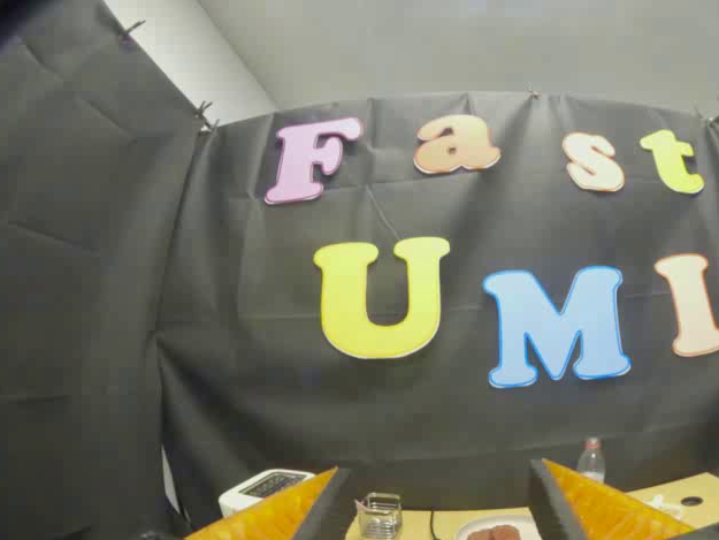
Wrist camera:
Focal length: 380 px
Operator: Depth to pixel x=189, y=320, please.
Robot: Around 1041 millimeters
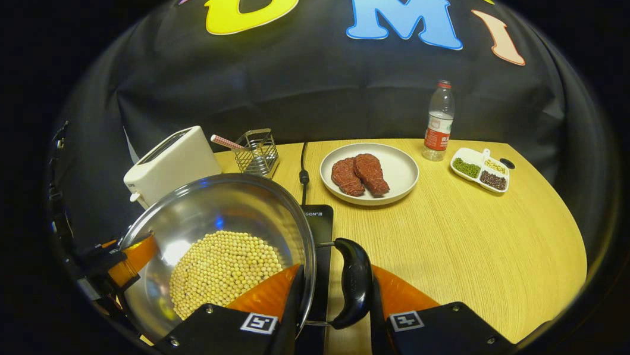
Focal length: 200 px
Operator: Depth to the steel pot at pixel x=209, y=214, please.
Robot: Around 236 millimeters
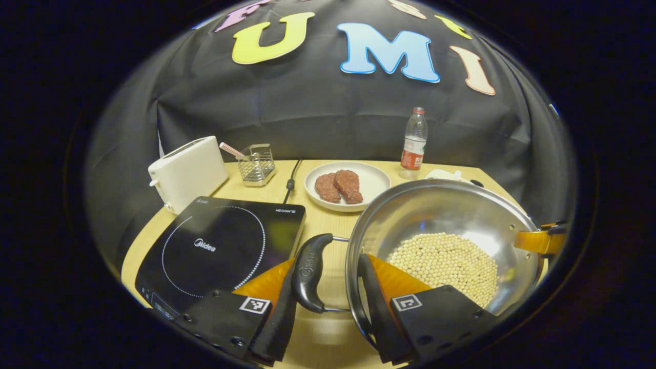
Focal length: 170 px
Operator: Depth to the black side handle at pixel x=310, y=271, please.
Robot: Around 105 millimeters
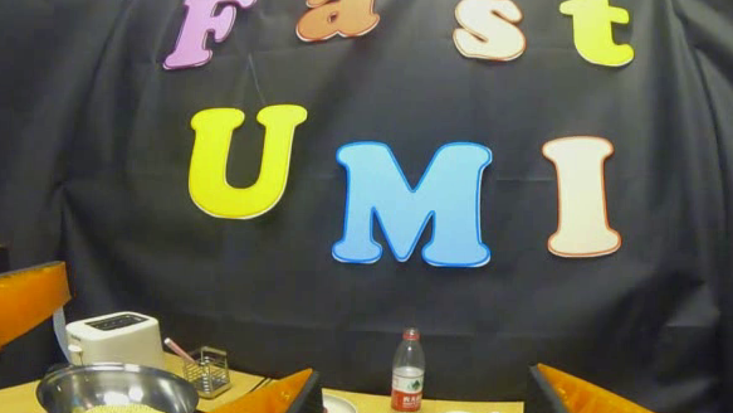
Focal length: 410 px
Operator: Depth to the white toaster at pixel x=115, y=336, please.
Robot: Around 650 millimeters
